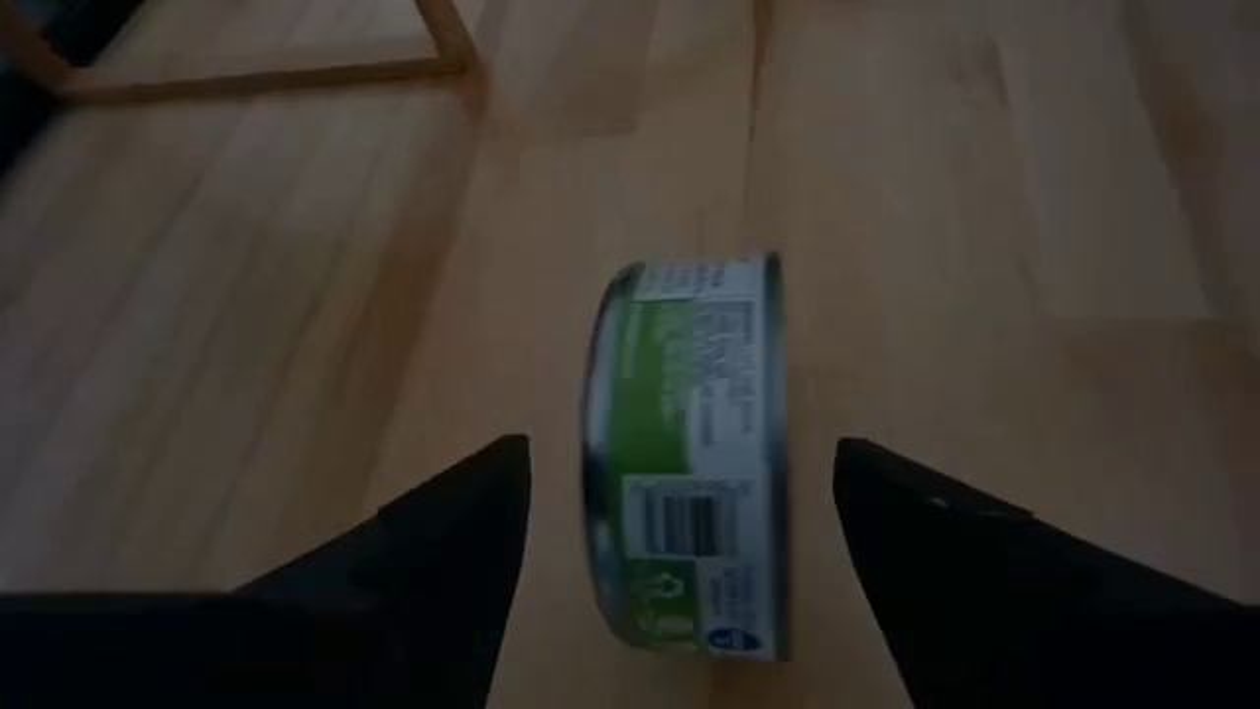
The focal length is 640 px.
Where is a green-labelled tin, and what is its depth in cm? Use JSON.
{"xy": [690, 453], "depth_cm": 10.0}
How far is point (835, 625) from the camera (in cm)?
15.8
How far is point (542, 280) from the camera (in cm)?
22.9
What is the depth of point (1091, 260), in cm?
19.2
